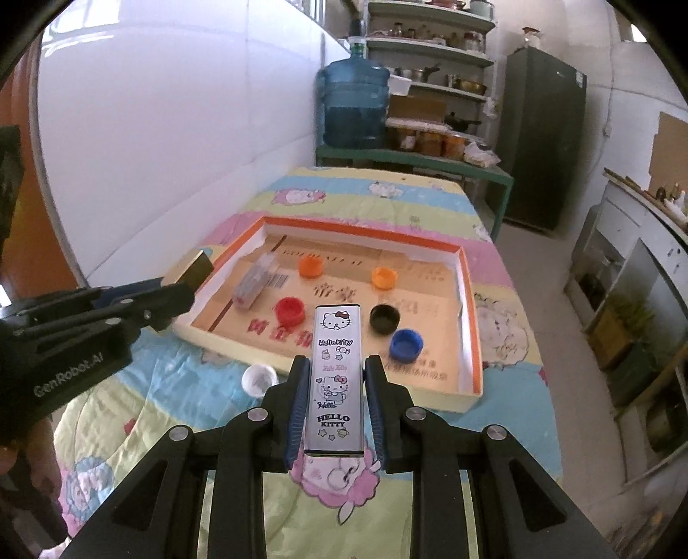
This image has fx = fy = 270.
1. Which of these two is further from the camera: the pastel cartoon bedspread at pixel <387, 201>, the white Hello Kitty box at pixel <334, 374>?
pastel cartoon bedspread
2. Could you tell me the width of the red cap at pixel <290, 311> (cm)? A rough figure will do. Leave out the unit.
3
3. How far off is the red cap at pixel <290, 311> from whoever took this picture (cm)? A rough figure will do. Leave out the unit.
27
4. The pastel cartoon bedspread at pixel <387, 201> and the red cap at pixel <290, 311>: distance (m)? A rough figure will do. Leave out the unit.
0.36
